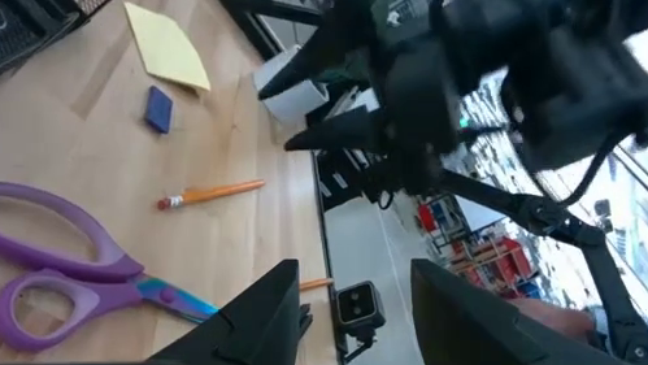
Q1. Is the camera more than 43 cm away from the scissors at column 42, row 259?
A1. nope

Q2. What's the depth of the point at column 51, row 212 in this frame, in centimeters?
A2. The point at column 51, row 212 sits about 22.6 cm away.

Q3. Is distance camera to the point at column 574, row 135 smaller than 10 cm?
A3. nope

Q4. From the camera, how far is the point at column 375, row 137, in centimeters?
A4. 31.2 cm from the camera.

